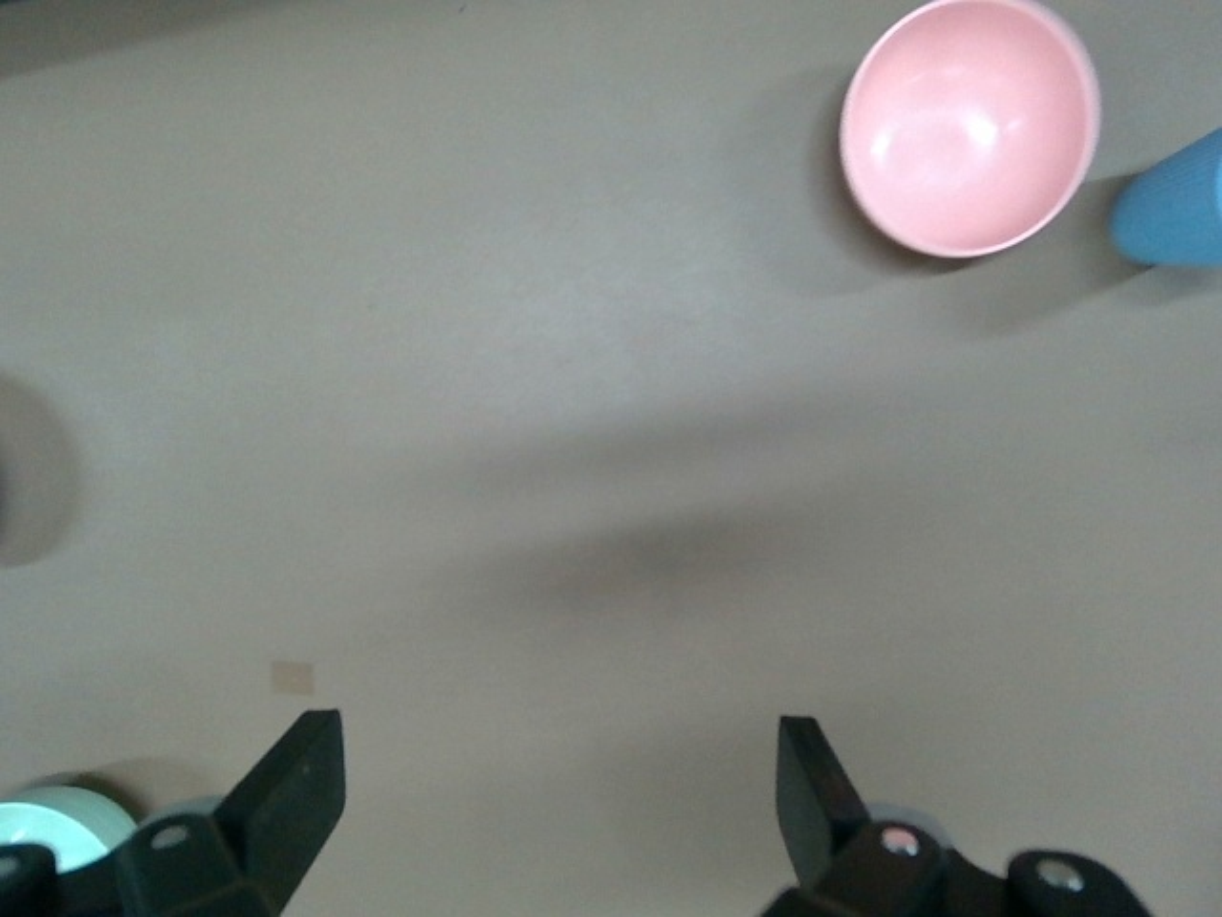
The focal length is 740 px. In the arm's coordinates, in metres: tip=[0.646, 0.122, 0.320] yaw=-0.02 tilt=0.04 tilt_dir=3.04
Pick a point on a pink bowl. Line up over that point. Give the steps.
Pink bowl: pixel (969, 123)
Spot straight below the gripper: (616, 496)
Error right in the picture ≈ 0.212 m
Error up in the picture ≈ 0.224 m
Picture right, in the arm's axes = (cos(yaw), sin(yaw)) = (cos(-0.02), sin(-0.02)) = (1.000, -0.020)
Picture up, in the arm's axes = (-sin(yaw), cos(yaw)) = (0.020, 1.000)
Move = error right × picture right + error up × picture up = 0.212 × (1.000, -0.020) + 0.224 × (0.020, 1.000) = (0.216, 0.220) m
Target = tip + move = (0.646, 0.122) + (0.216, 0.220) = (0.862, 0.342) m
Distance to move = √(0.216² + 0.220²) = 0.308 m
Lined up before the move (within 0.02 m)? 0.308 ≥ 0.02, so no
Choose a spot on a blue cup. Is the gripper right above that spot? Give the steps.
Blue cup: pixel (1169, 211)
Spot straight below the gripper: (616, 496)
Error right in the picture ≈ 0.301 m
Error up in the picture ≈ 0.162 m
Picture right, in the arm's axes = (cos(yaw), sin(yaw)) = (cos(-0.02), sin(-0.02)) = (1.000, -0.020)
Picture up, in the arm's axes = (-sin(yaw), cos(yaw)) = (0.020, 1.000)
Move = error right × picture right + error up × picture up = 0.301 × (1.000, -0.020) + 0.162 × (0.020, 1.000) = (0.304, 0.156) m
Target = tip + move = (0.646, 0.122) + (0.304, 0.156) = (0.950, 0.278) m
Distance to move = √(0.304² + 0.156²) = 0.342 m
Lined up (within 0.02 m)? 0.342 ≥ 0.02, so no
